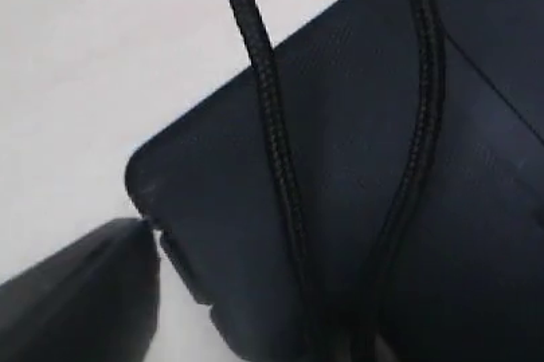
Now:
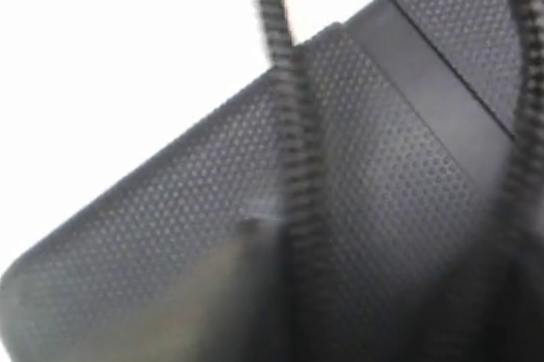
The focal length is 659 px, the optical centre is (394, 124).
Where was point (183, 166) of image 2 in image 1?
[252, 86]
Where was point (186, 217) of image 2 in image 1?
[255, 119]
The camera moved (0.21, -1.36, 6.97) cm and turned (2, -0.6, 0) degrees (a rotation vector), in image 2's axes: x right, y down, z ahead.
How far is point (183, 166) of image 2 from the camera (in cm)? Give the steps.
Same point in image 1: (252, 86)
Lens distortion: small
Without the rotation = (252, 86) rotated by (-2, 0.6, 0) degrees = (259, 109)
Disparity in x = 259 − 183 = 76 px
Pixels from centre = 259 − 394 = -135 px
Depth = (focal length × move right − pixels from centre × move ahead) / disparity = (659 × 0.21 − (-135) × 6.97) / 76 = (138.39 − (-940.95)) / 76 = 1079.34 / 76 = 14.2 cm
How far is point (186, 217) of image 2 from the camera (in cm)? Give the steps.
Same point in image 1: (255, 119)
Lens distortion: small
Without the rotation = (255, 119) rotated by (-2, 0.6, 0) degrees = (262, 142)
Disparity in x = 262 − 186 = 76 px
Pixels from centre = 262 − 394 = -132 px
Depth = (focal length × move right − pixels from centre × move ahead) / disparity = (659 × 0.21 − (-132) × 6.97) / 76 = (138.39 − (-920.04)) / 76 = 1058.43 / 76 = 13.9 cm
